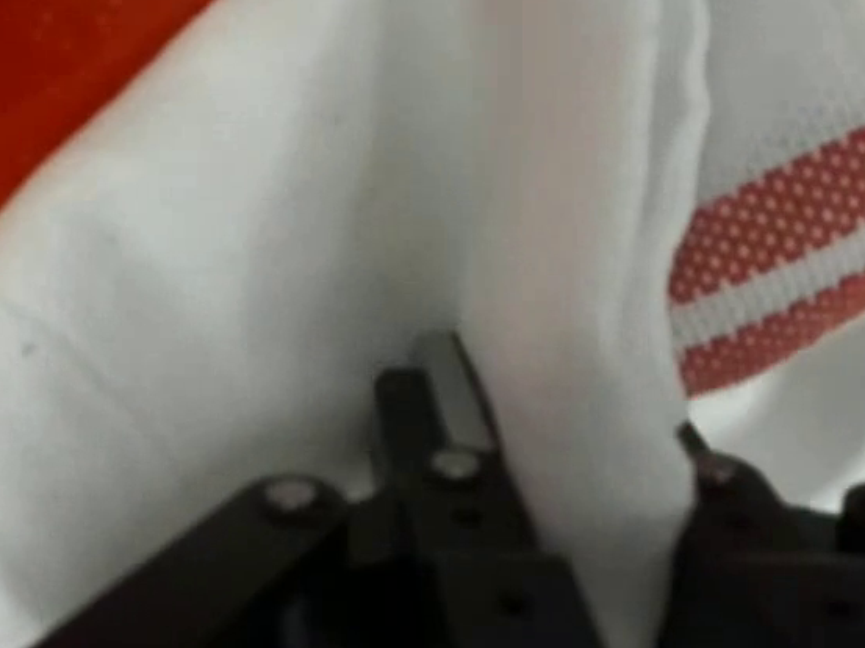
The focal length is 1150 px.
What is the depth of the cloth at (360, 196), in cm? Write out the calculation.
True size ≈ 8.3 cm
Endpoints: (177, 38), (689, 482)
Size in the image = √((689 - 177)² + (482 - 38)²) = 678 px
Distance from the camera = focal length × true size / size in the image = 1150 × 8.3 / 678 = 14.1 cm
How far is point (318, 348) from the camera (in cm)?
15.8
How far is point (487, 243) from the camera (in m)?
0.147
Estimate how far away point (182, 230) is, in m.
0.149
